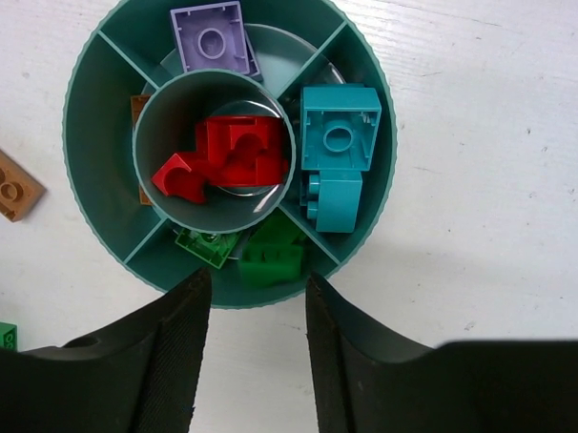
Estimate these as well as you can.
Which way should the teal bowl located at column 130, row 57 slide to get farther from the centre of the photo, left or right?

left

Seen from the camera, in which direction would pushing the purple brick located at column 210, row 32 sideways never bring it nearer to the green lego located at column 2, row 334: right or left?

right

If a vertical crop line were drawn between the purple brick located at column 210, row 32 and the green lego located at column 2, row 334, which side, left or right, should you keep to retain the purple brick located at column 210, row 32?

right

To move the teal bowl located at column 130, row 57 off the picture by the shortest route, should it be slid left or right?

left

